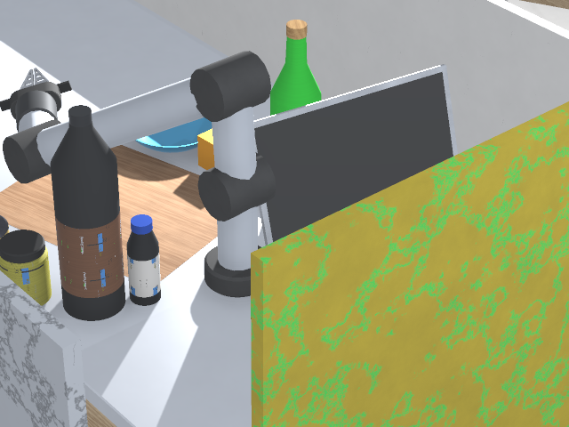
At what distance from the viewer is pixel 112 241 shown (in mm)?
2097

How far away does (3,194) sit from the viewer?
7.918ft

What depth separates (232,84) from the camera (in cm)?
202.8

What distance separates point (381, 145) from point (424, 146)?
0.253 feet

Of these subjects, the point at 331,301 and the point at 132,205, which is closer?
the point at 331,301

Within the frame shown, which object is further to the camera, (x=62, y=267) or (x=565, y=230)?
(x=62, y=267)

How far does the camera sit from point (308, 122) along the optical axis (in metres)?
2.231

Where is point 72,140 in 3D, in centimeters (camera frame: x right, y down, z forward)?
(-27.6, -9.4, 201.8)

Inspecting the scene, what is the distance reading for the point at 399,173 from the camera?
232.7 cm

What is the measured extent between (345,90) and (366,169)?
0.431m

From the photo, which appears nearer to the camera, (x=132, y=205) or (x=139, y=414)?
(x=139, y=414)

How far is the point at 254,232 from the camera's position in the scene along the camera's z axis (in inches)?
85.60

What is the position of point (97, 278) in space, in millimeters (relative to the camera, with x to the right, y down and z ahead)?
(-255, 89, 2114)

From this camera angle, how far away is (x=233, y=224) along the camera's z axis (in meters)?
2.149

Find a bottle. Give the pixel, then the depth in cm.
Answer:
(88, 221), 205.9 cm

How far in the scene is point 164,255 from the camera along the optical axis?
228.1 cm

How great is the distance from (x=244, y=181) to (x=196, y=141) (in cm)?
44.2

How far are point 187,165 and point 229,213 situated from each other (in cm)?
39.2
